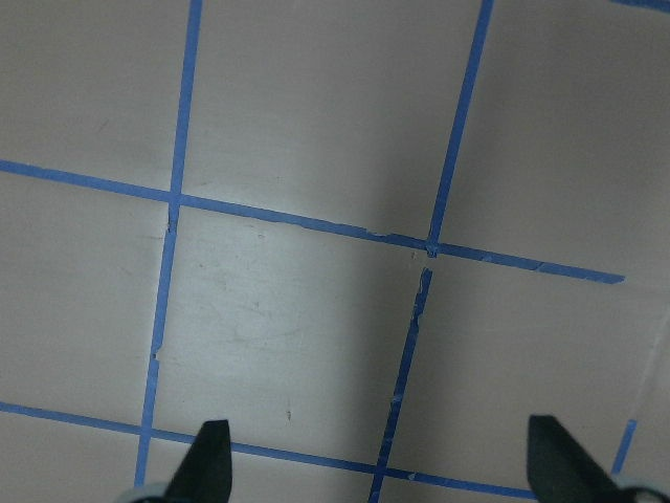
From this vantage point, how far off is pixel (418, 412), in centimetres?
48.5 cm
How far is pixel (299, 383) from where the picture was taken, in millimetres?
478 mm
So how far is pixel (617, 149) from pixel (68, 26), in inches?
19.2 in
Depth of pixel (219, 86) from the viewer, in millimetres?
420 mm
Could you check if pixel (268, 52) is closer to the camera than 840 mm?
yep
